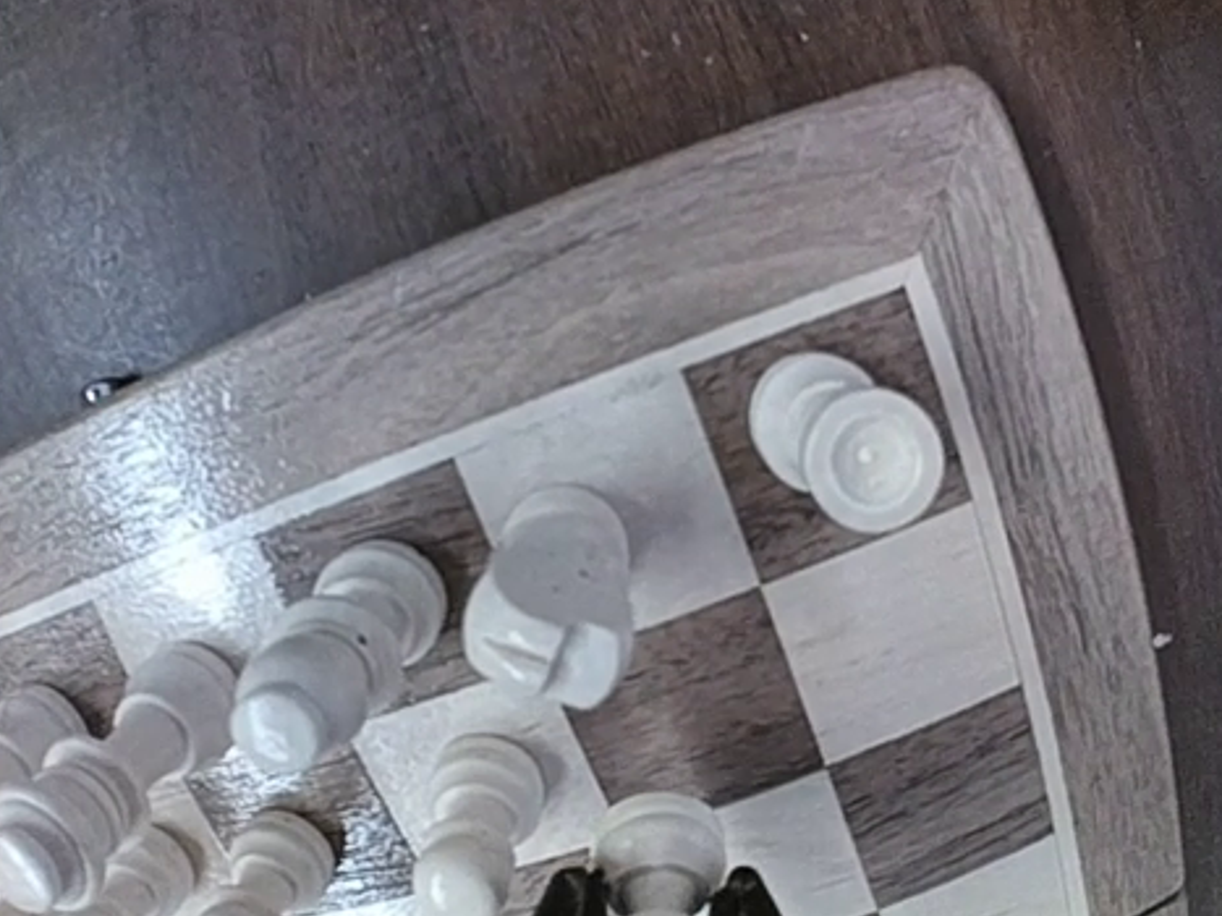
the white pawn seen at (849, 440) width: 11 mm
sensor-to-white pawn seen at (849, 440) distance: 80 mm
